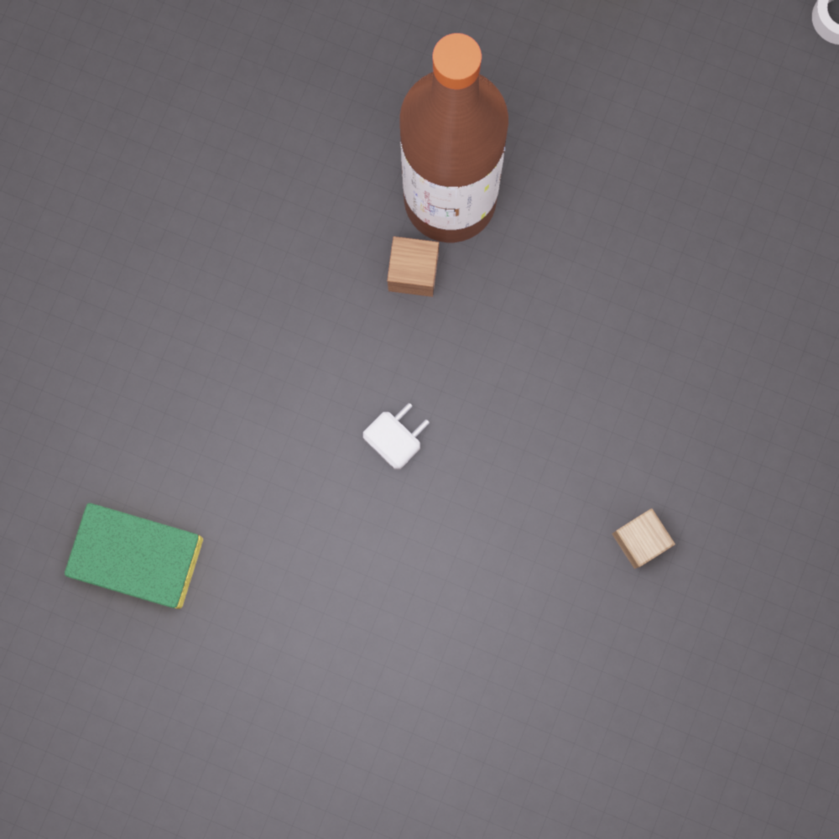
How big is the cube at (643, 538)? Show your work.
Physical size ≈ 3.6 cm
Edges: (623, 551), (663, 526)
Size in the image = √((663 − 623)² + (551 − 526)²) = 47 px
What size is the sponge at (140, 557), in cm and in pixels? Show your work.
Physical size ≈ 9.4 cm
Edges: (76, 539), (192, 573)
Size in the image = √((192 − 76)² + (573 − 539)²) = 121 px
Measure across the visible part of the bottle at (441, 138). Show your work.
Physical size ≈ 7.3 cm
Edges: (400, 138), (505, 138)
Size in the image = 505 − 400 = 105 px
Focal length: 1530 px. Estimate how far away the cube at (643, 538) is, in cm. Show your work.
Distance = focal length × physical size ÷ size in the image = 1530 × 3.6 ÷ 47 = 117.2 cm
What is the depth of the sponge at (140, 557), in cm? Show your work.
Distance = focal length × physical size ÷ size in the image = 1530 × 9.4 ÷ 121 = 118.9 cm
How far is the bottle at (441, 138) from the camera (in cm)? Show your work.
Distance = focal length × physical size ÷ size in the image = 1530 × 7.3 ÷ 105 = 106.4 cm
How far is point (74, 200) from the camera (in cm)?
125.2
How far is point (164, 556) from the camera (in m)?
1.18
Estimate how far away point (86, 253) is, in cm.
124.5
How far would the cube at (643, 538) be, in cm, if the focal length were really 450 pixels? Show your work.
Distance = focal length × physical size ÷ size in the image = 450 × 3.6 ÷ 47 = 34.5 cm
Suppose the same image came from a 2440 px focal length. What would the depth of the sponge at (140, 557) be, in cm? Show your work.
Distance = focal length × physical size ÷ size in the image = 2440 × 9.4 ÷ 121 = 189.6 cm
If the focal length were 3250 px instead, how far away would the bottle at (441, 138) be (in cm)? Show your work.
Distance = focal length × physical size ÷ size in the image = 3250 × 7.3 ÷ 105 = 226.0 cm
